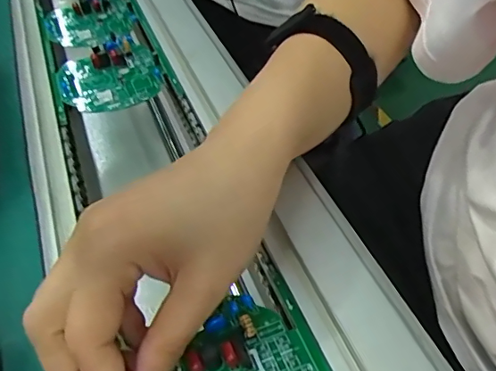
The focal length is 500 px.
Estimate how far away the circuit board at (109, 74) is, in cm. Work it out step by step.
Edges: (60, 98), (155, 61)
True size ≈ 8.2 cm
Size in the image = sqrt((155 - 60)^2 + (98 - 61)^2) = 102 px
Depth = focal length * true size / size in the image = 500 * 8.2 / 102 = 40.2 cm
